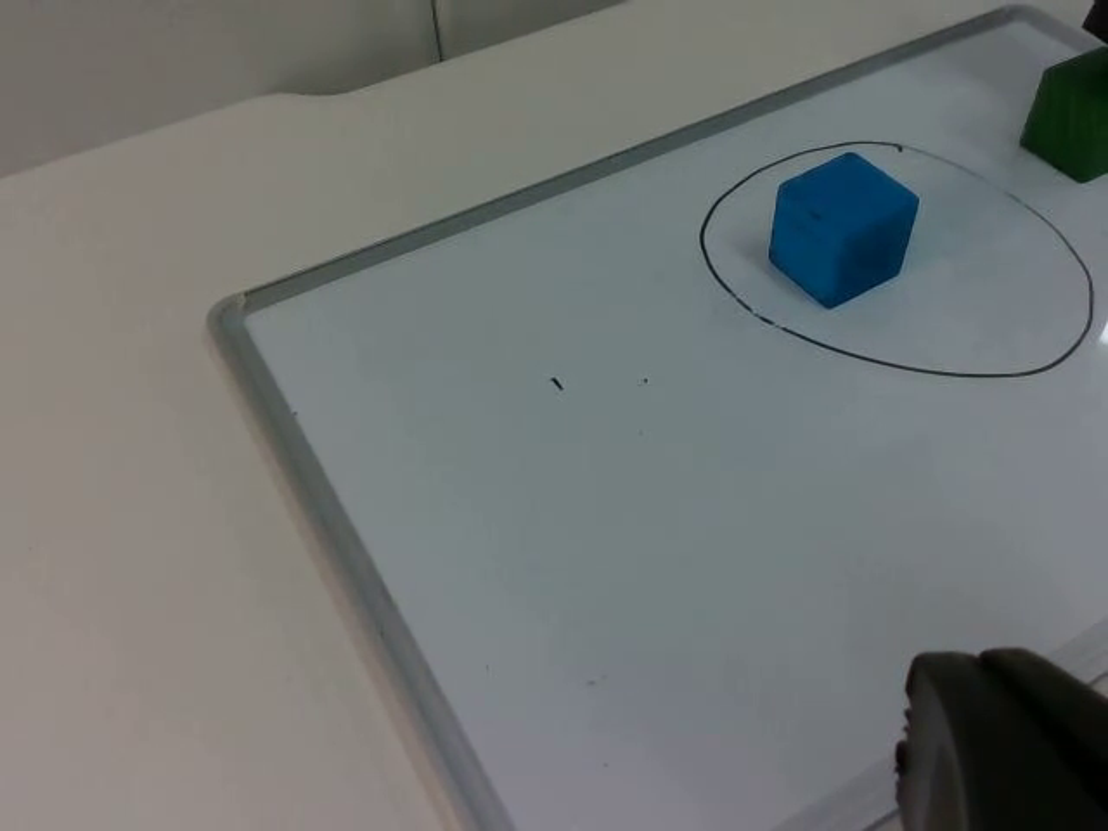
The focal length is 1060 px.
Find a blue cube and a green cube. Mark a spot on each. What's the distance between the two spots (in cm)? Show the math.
Blue cube: at (843, 217), depth: about 51.9 cm
Green cube: at (1067, 122), depth: about 60.5 cm
Gap across the image: about 16.4 cm
Depth gap = 60.5 - 51.9 = 8.6 cm
Straight-line distance = sqrt(gap across the image^2 + depth gap^2) = sqrt(16.4^2 + 8.6^2) = 18.5 cm
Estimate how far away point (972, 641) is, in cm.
42.5
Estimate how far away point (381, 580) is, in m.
0.456
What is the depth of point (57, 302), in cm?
58.8
